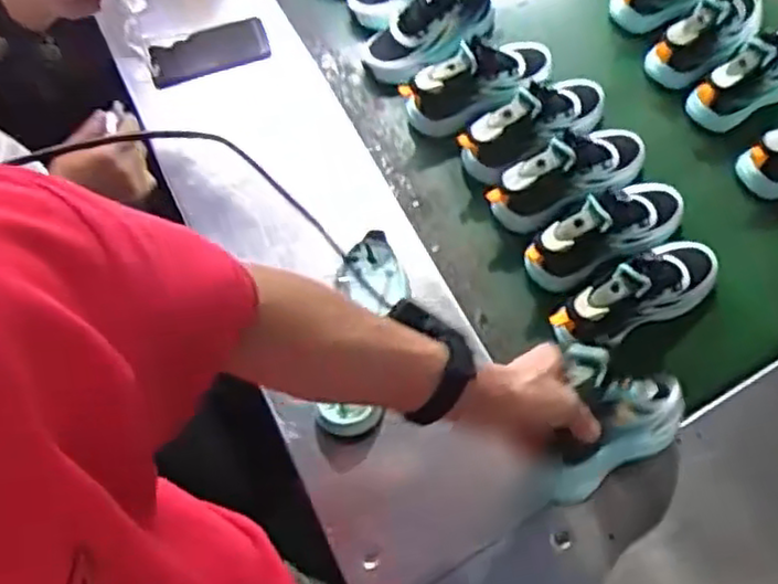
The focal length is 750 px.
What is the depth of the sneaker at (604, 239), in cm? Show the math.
Edge pixels: (526, 274), (680, 193)
Physical size across the view ≈ 20.9 cm
Apparent size = √((680 - 526)² + (274 - 193)²) = 174 px
Distance from the camera = focal length · physical size / apparent size = 750 · 20.9 / 174 = 90.1 cm
